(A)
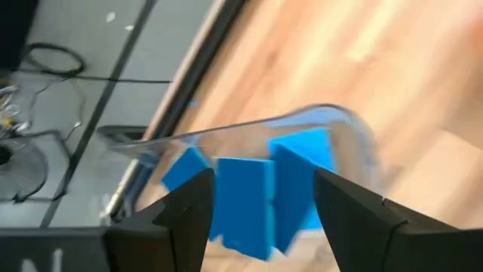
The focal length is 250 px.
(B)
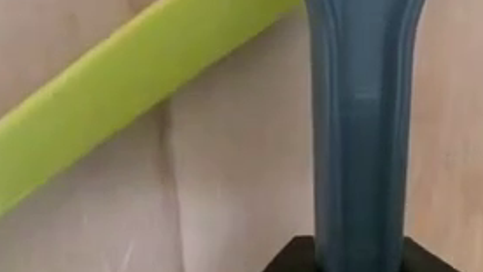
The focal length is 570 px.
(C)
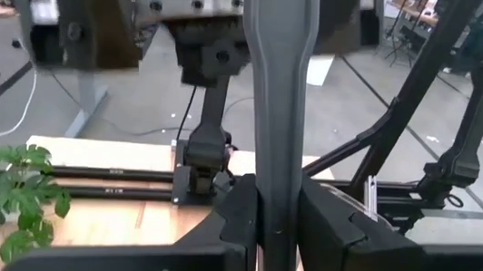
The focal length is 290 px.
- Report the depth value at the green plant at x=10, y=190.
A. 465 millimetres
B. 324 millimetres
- A
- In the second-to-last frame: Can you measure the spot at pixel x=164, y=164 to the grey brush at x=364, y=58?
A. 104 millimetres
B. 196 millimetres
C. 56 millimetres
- C
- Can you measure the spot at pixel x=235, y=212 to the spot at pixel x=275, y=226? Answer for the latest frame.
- 19 millimetres.
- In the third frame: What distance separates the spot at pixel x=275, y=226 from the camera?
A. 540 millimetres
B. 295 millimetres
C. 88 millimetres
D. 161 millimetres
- C
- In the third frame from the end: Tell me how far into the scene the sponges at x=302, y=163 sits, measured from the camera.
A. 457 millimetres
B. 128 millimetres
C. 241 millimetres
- C
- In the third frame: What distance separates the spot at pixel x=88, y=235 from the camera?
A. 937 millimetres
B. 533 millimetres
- B
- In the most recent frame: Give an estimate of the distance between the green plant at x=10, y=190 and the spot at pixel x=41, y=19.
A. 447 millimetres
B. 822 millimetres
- A
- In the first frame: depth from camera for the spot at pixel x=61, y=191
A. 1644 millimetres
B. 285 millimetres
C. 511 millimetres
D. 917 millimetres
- A
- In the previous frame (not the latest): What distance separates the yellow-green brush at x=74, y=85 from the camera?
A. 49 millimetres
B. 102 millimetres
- B
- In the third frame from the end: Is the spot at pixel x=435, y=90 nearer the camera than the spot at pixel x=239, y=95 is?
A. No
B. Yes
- B
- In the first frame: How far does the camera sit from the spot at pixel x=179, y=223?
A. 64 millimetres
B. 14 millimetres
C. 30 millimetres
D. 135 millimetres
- A
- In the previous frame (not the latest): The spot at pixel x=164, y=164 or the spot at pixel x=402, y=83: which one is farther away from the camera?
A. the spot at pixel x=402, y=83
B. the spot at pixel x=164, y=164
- B
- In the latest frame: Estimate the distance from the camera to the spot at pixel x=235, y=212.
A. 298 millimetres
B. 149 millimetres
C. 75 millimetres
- C
